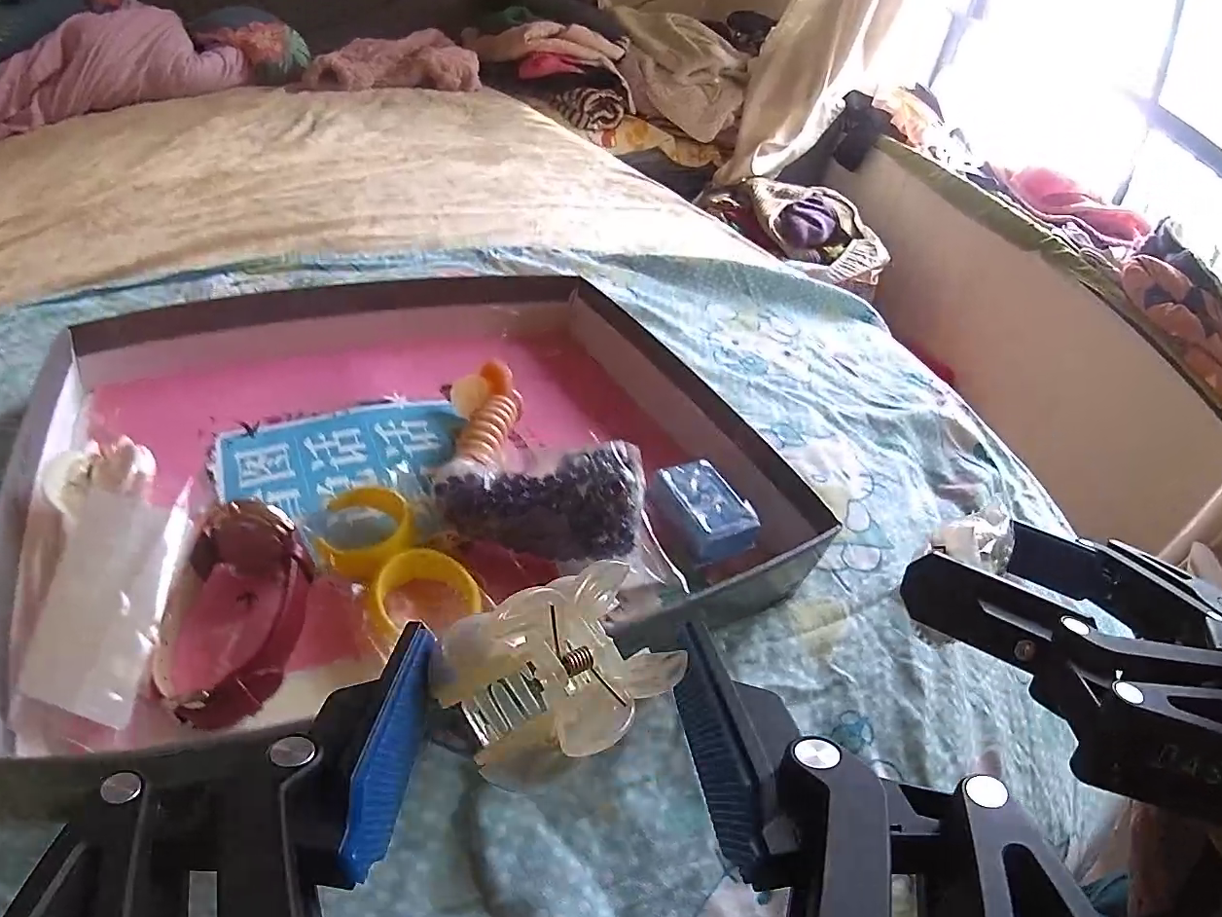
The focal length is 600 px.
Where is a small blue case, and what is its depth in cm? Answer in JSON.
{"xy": [705, 512], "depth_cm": 22.6}
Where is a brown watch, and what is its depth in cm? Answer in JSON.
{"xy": [246, 534], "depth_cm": 17.0}
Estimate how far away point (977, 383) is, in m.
1.344
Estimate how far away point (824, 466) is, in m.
0.311
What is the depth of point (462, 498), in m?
0.200
